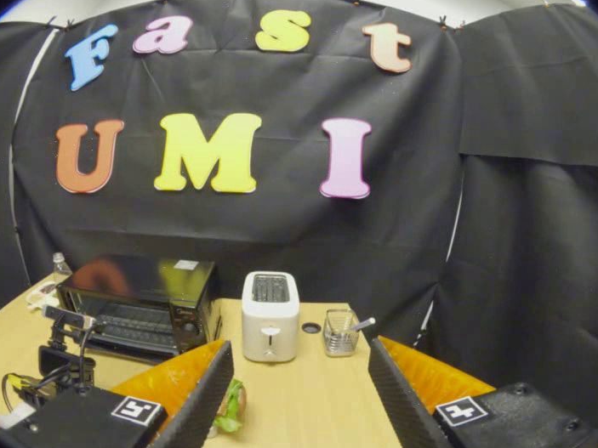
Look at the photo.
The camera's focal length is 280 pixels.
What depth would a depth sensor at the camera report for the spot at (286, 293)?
~575 mm
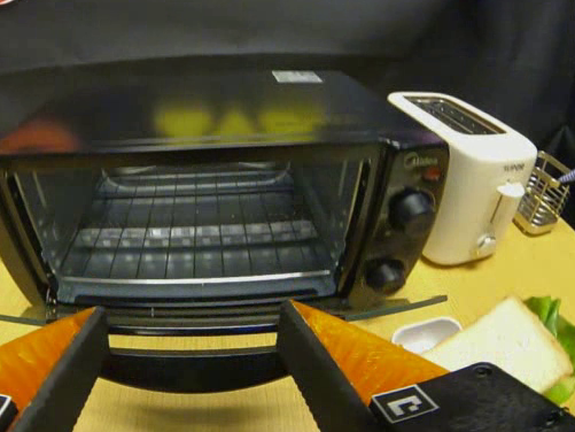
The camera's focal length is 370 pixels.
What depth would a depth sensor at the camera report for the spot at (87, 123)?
~225 mm
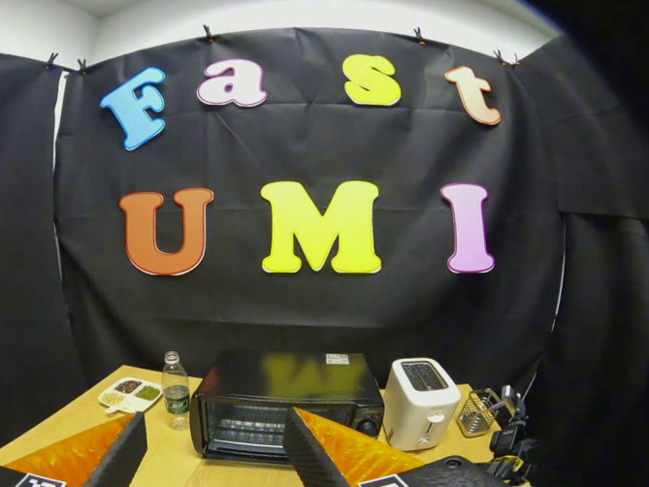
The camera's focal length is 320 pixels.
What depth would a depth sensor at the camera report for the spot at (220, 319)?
~837 mm
